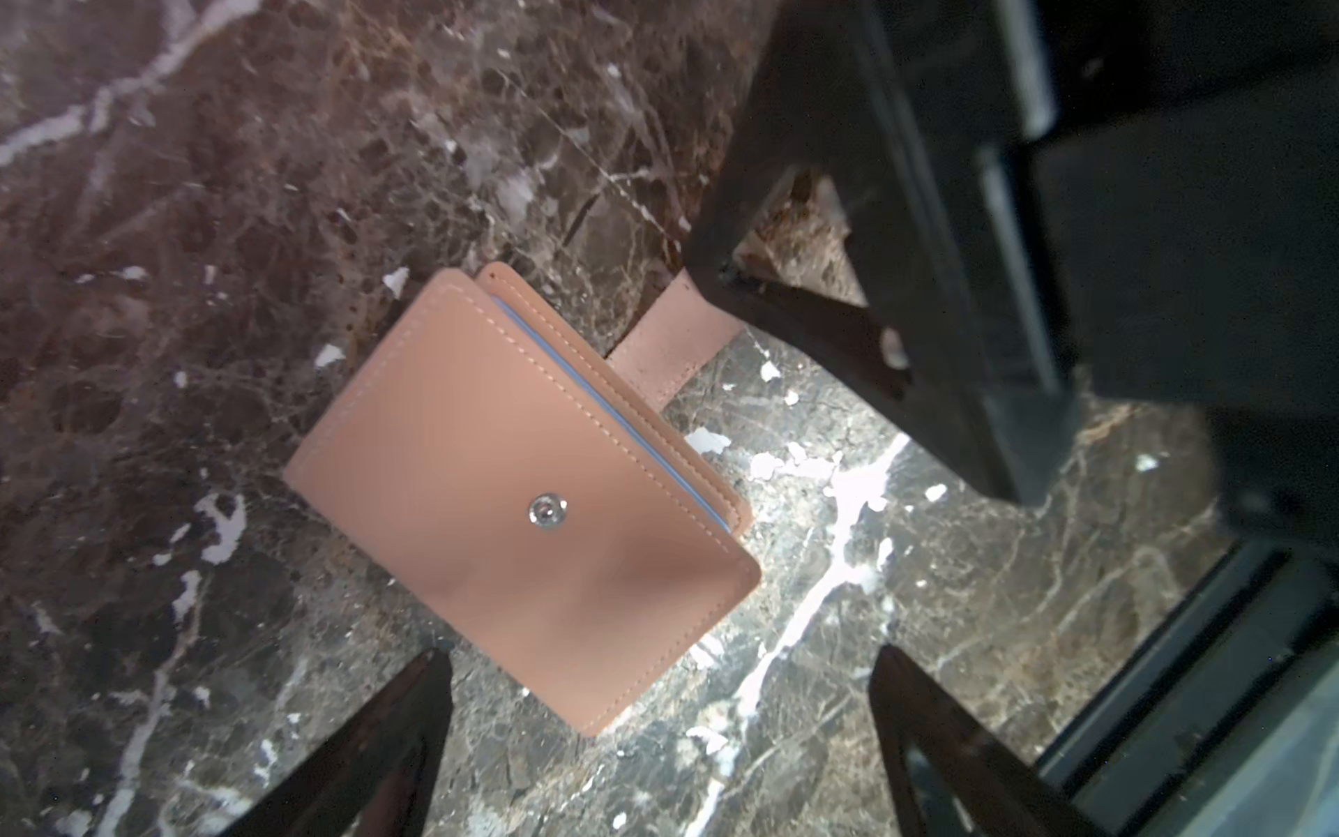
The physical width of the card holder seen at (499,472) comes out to 10.4 centimetres.
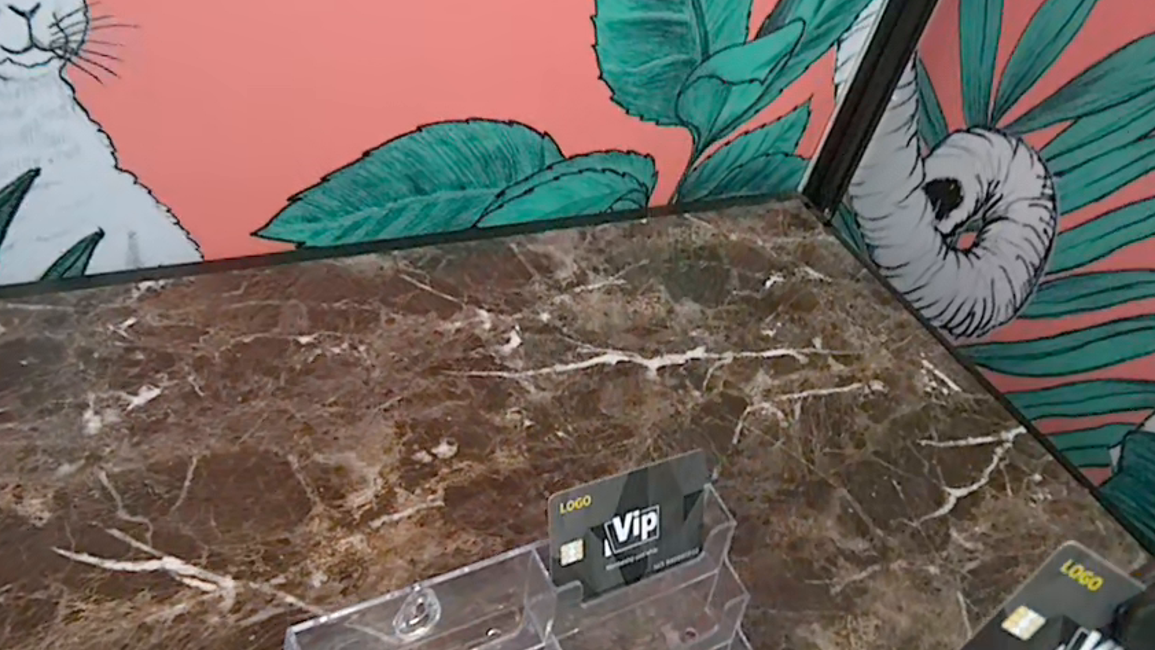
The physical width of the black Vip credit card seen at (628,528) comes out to 4.9 centimetres.
